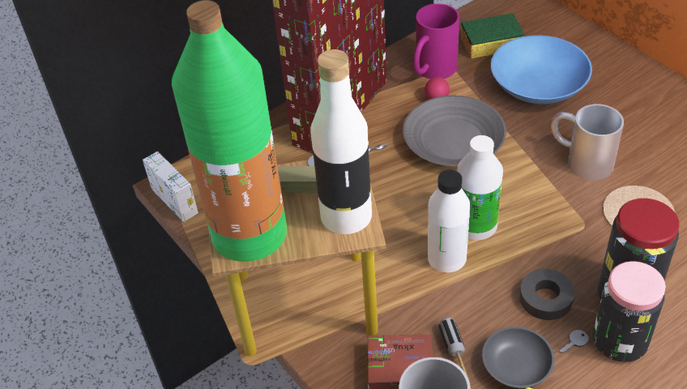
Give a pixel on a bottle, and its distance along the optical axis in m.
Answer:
(481, 186), 1.192 m

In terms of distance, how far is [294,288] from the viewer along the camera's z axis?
1.235 m

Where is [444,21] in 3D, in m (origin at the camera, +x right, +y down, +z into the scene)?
(0.164, -0.282, 1.495)

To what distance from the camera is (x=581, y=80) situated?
145.0 cm

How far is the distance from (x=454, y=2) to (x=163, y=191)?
2079 mm

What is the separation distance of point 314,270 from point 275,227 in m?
0.251

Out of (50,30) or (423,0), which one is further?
(423,0)

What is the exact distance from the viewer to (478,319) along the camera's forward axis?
1.184 metres

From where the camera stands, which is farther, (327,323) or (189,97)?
(327,323)

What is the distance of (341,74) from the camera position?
35.32 inches

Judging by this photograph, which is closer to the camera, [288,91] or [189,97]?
[189,97]

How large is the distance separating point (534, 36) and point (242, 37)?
1.754 ft

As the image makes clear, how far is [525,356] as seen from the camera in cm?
113.8

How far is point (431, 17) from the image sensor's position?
1.492 meters

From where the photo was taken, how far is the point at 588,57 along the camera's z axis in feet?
4.783

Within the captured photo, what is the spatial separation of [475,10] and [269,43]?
39.4cm

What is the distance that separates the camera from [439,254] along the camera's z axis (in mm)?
1213

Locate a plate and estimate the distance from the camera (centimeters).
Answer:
(451,128), 142.0 centimeters

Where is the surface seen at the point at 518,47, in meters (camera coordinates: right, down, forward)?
(0.286, -0.241, 1.504)
